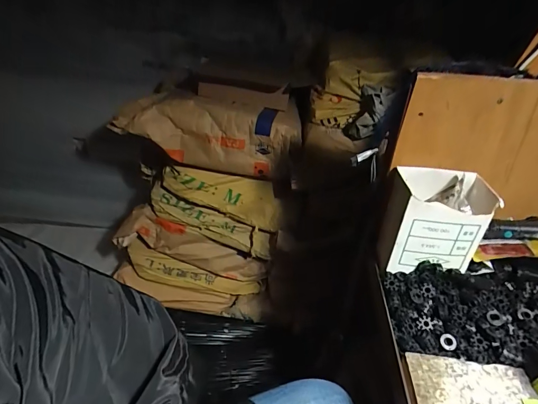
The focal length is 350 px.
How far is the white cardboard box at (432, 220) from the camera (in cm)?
50.4
